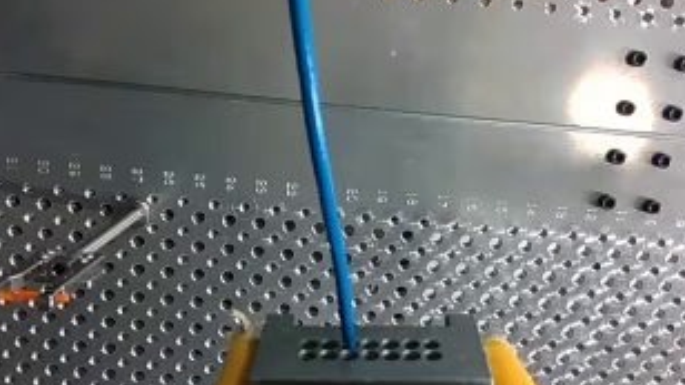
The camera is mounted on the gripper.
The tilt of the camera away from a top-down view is 12 deg.
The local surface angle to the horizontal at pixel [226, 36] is 0 deg.
